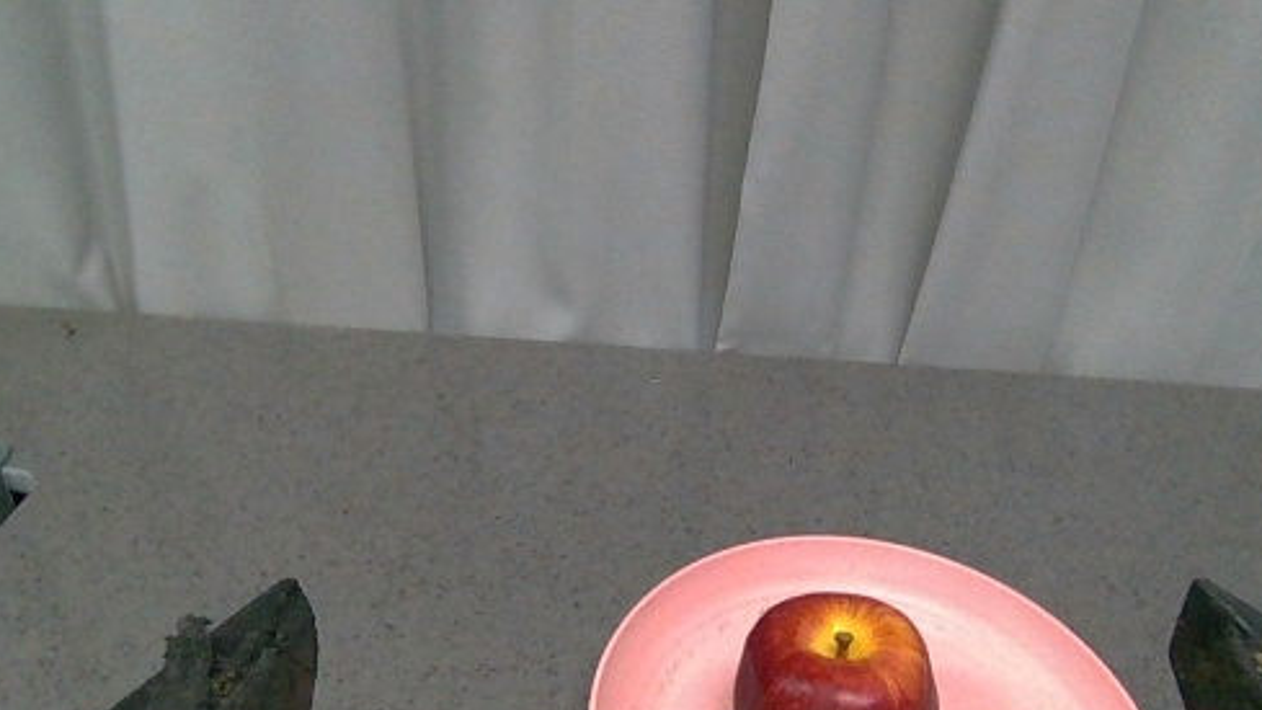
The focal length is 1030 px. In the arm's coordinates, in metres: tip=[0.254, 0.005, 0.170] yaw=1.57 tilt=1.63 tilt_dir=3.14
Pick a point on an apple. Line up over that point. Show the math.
Apple: at (832, 693)
Where the gripper would land: below the picture
Offset right in the picture ~ 0.064 m
Offset up in the picture ~ 0.197 m
Picture right, in the arm's axes = (cos(yaw), sin(yaw)) = (cos(1.57), sin(1.57)) = (0.001, 1.000)
Picture up, in the arm's axes = (-sin(yaw), cos(yaw)) = (-1.000, 0.001)
Move = offset right * picture right + offset up * picture up = 0.064 * (0.001, 1.000) + 0.197 * (-1.000, 0.001) = (-0.197, 0.064) m
New position = tip + move = (0.254, 0.005) + (-0.197, 0.064) = (0.057, 0.069) m
Distance to move = sqrt((-0.197)**2 + 0.064**2) = 0.207 m
Lined up to begin with (within 0.02 m)? 0.207 >= 0.02, so no
